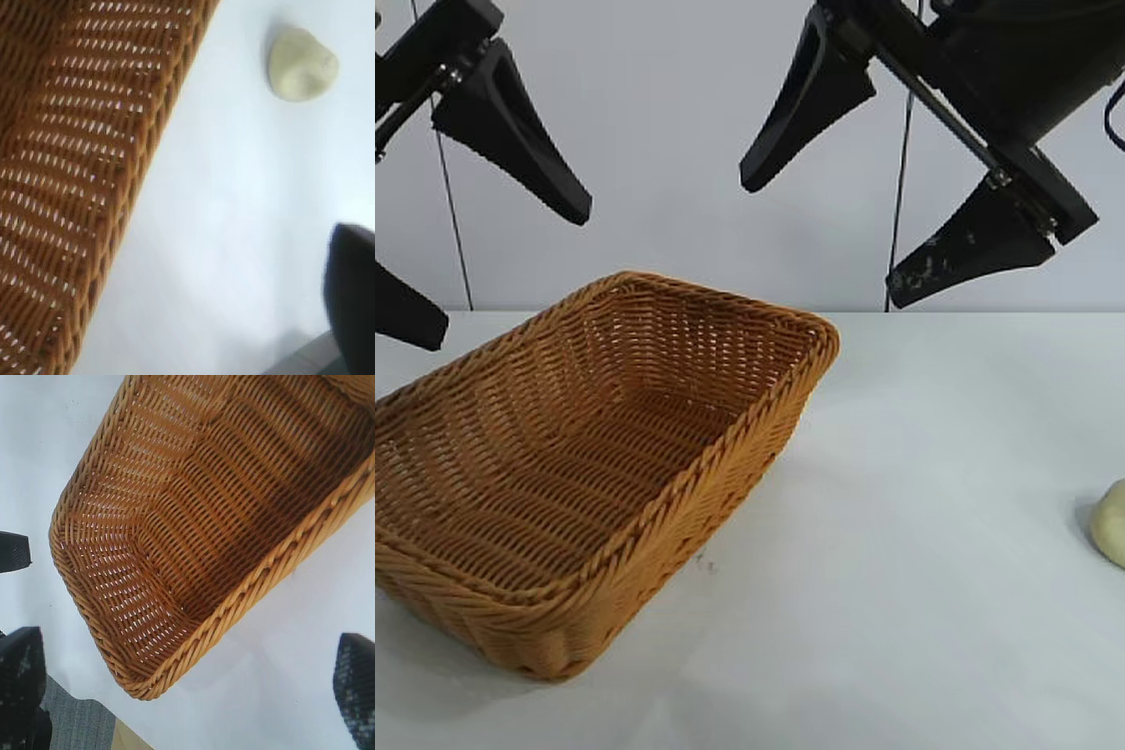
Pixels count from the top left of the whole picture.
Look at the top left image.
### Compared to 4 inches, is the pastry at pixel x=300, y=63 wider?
No

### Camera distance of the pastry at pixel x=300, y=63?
Roughly 17.1 inches

